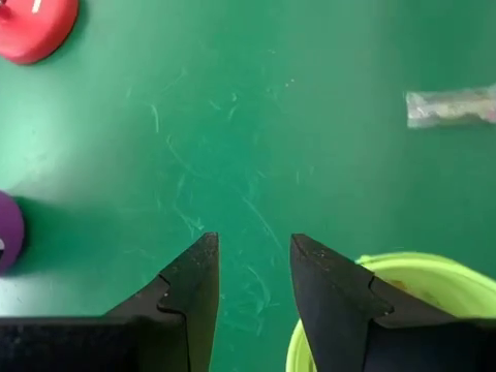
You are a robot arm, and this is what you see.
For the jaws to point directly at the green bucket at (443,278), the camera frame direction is down.
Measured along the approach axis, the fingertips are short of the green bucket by 77 mm.
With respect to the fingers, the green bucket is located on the right.
